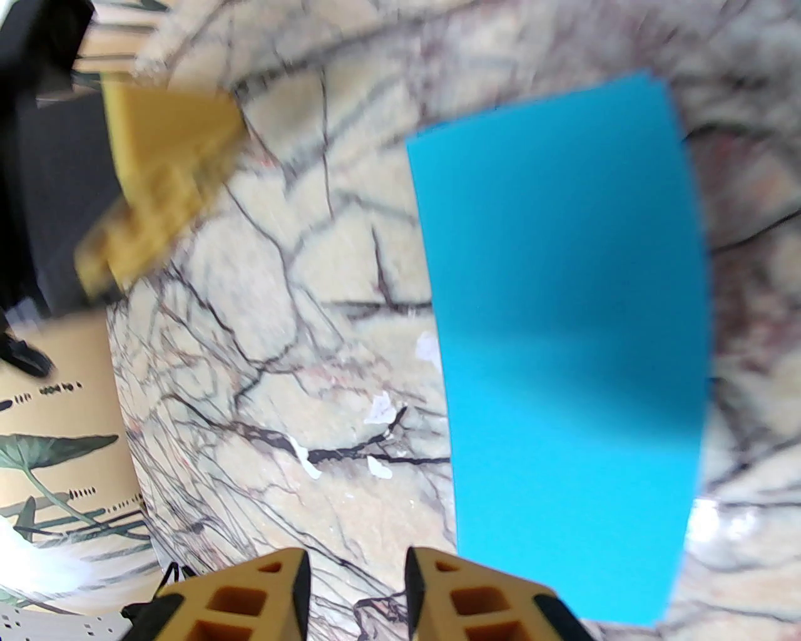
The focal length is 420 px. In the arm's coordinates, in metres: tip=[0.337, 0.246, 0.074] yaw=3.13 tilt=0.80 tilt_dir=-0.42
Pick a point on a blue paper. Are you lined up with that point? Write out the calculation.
Blue paper: pixel (560, 216)
Going straight down, the gripper lands at: (508, 431)
Offset right in the picture ≈ 0.013 m
Offset up in the picture ≈ 0.075 m
Picture right, in the arm's axes = (cos(yaw), sin(yaw)) = (cos(3.13), sin(3.13)) = (-1.000, 0.012)
Picture up, in the arm's axes = (-sin(yaw), cos(yaw)) = (-0.012, -1.000)
Move = offset right × picture right + offset up × picture up = 0.013 × (-1.000, 0.012) + 0.075 × (-0.012, -1.000) = (-0.014, -0.075) m
Goal = tip + move = (0.337, 0.246) + (-0.014, -0.075) = (0.323, 0.171) m
Length of the move = √((-0.014)² + (-0.075)²) = 0.076 m
Lined up (within 0.02 m)? 0.076 ≥ 0.02, so no
